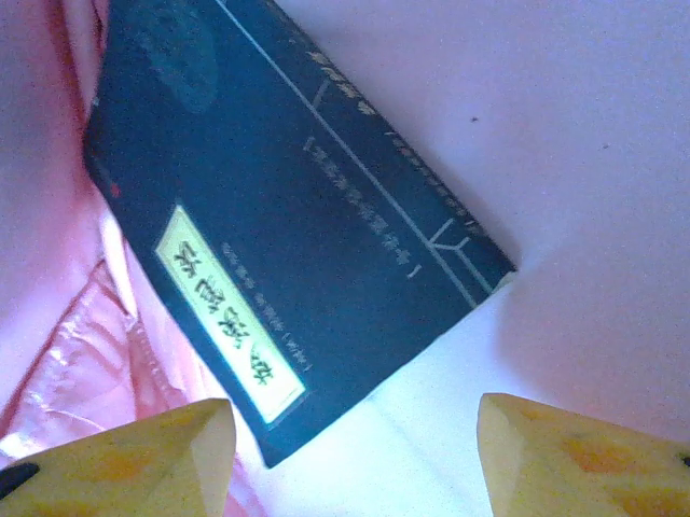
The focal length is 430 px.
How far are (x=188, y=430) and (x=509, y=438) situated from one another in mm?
57

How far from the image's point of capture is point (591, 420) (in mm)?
74

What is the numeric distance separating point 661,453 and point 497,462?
0.090ft

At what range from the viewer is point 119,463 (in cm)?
6.7

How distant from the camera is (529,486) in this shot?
0.067 metres

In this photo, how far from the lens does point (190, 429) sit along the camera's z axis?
0.075 metres

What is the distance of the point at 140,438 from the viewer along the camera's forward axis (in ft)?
0.238

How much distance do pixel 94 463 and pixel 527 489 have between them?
6.9cm

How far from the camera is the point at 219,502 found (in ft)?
0.279

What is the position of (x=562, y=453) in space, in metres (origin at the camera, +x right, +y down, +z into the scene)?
(0.034, 0.030, 0.065)

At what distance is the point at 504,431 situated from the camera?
7.8 cm

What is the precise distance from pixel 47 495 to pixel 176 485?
0.017 meters

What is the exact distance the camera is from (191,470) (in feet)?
0.233

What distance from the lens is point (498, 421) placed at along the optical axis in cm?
8.0

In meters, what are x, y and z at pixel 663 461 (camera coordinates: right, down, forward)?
(0.046, 0.029, 0.061)

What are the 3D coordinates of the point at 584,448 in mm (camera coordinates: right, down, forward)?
(39, 30, 68)
